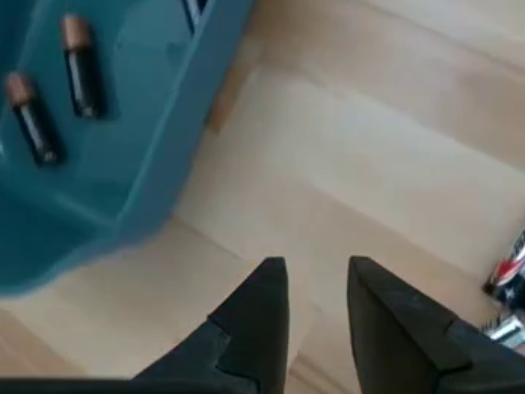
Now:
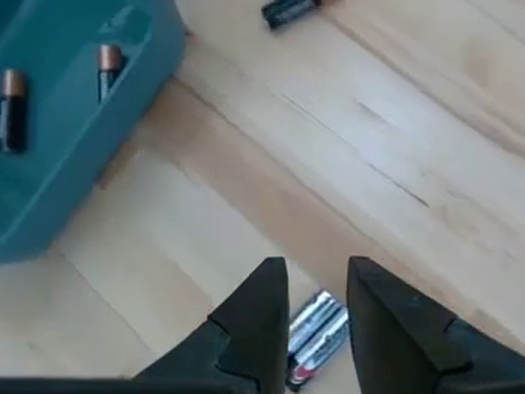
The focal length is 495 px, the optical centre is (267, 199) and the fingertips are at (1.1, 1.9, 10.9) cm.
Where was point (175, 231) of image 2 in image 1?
[332, 163]
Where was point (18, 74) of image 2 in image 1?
[79, 19]
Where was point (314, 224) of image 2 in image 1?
[523, 105]
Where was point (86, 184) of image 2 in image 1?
[197, 133]
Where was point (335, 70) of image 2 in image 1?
out of view
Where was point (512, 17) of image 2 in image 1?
out of view
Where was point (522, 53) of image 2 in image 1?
out of view
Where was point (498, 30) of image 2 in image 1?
out of view
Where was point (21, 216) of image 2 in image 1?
[133, 192]
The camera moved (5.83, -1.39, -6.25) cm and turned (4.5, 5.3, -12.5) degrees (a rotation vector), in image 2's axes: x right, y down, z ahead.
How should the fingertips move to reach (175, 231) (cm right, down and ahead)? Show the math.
Match in image 1: (332, 163)
Lens distortion: small
Corrected for the turn = (332, 163) rotated by (-4.5, -5.3, 12.5) degrees = (288, 212)
Shift in x = 288 - 175 = 113 px
Pixels from centre = 288 - 267 = 21 px
Depth = (focal length × move right - pixels from centre × move ahead) / shift = (495 × 5.83 - 21 × (-6.25)) / 113 = (2885.85 - (-131.25)) / 113 = 3017.1 / 113 = 26.7 cm
Right of the camera = (x - centre x) × depth / focal length = (175 - 267) × 26.7 / 495 = -5.0 cm
Down from the camera = (y - centre y) × depth / focal length = (231 - 199) × 26.7 / 495 = 1.7 cm
Offset = (right, down, depth) - fingertips = (-5.0, 1.7, 26.7) - (1.1, 1.9, 10.9) = (-6.1, -0.2, 15.8) cm
Is that point where the fingertips would close? no
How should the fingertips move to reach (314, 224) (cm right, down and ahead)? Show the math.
Match in image 1: (523, 105)
Lens distortion: small
Corrected for the turn = (523, 105) rotated by (-4.5, -5.3, 12.5) degrees = (475, 197)
Shift in x = 475 - 314 = 161 px
Pixels from centre = 475 - 267 = 208 px
Depth = (focal length × move right - pixels from centre × move ahead) / shift = (495 × 5.83 - 208 × (-6.25)) / 161 = (2885.85 - (-1300)) / 161 = 4185.85 / 161 = 26.0 cm
Right of the camera = (x - centre x) × depth / focal length = (314 - 267) × 26.0 / 495 = 2.5 cm
Down from the camera = (y - centre y) × depth / focal length = (224 - 199) × 26.0 / 495 = 1.3 cm
Offset = (right, down, depth) - fingertips = (2.5, 1.3, 26.0) - (1.1, 1.9, 10.9) = (1.4, -0.6, 15.1) cm
Is that point where the fingertips would close? no
